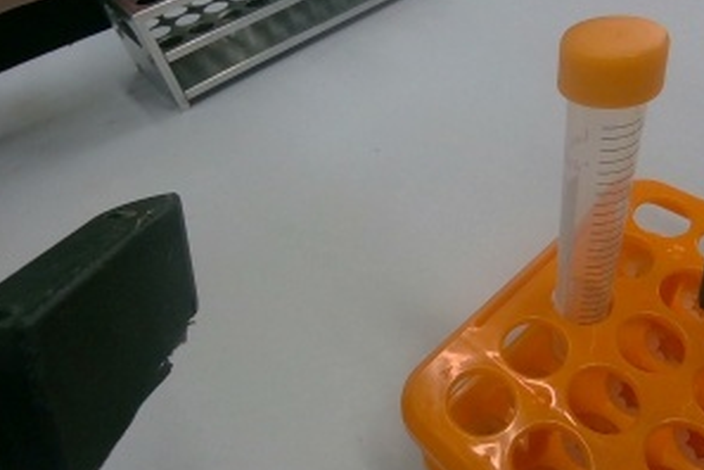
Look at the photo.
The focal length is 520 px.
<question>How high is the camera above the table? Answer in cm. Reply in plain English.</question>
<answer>The camera is at 18.3 cm.</answer>
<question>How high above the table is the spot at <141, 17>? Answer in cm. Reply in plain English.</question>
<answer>It's 6.9 cm up.</answer>
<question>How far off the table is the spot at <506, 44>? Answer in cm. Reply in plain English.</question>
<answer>Its height is 0.0 cm.</answer>
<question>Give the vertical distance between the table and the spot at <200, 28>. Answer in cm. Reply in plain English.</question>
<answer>It's 4.5 cm up.</answer>
